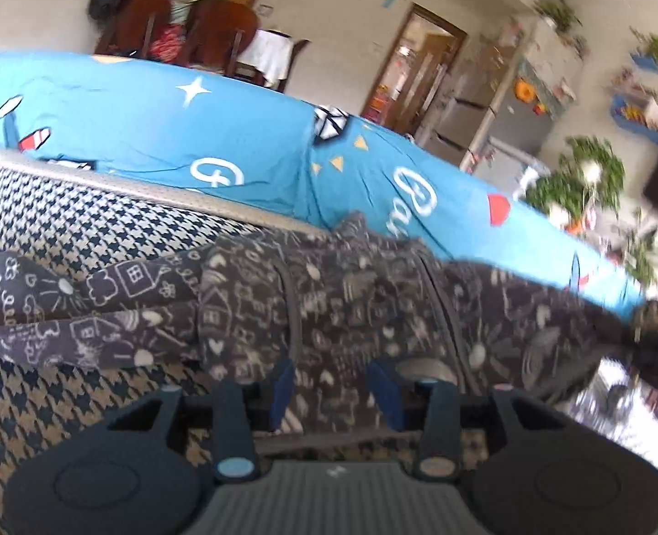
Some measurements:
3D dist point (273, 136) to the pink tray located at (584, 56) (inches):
No pink tray in this image.
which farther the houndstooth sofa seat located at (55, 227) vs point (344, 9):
point (344, 9)
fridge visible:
1.
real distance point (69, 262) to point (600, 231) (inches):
88.9
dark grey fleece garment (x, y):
(245, 318)
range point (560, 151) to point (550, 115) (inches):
12.7
